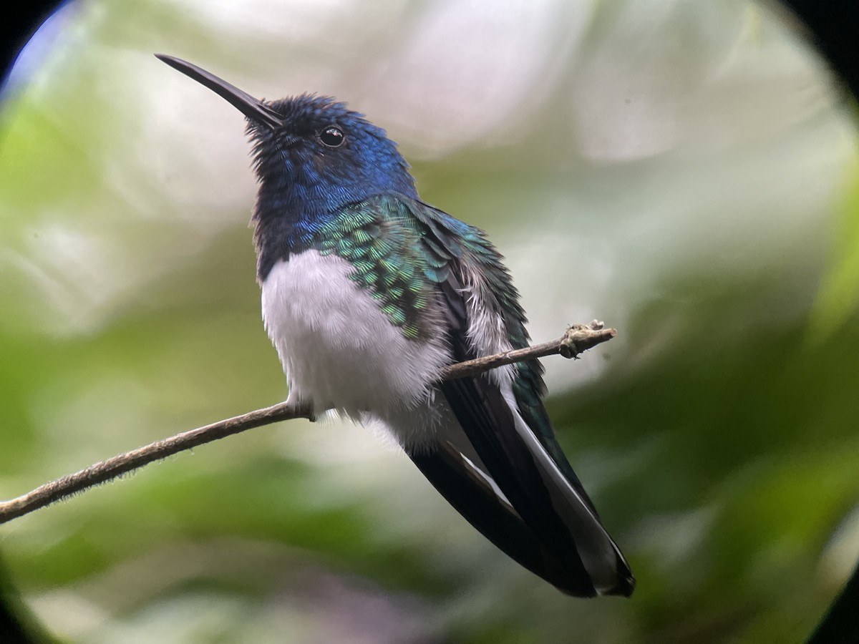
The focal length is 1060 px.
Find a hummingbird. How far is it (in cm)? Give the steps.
Pixel: (404, 329)
Endpoints: (159, 54), (593, 595)
Apparent size = √((593 - 159)² + (595 - 54)²) = 694 px
Real size ≈ 10.0 cm
Distance from the camera = focal length · real size / apparent size = 1060 · 10.0 / 694 = 15.3 cm
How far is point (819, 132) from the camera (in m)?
0.157
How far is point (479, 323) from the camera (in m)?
0.152
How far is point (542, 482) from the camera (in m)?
0.149
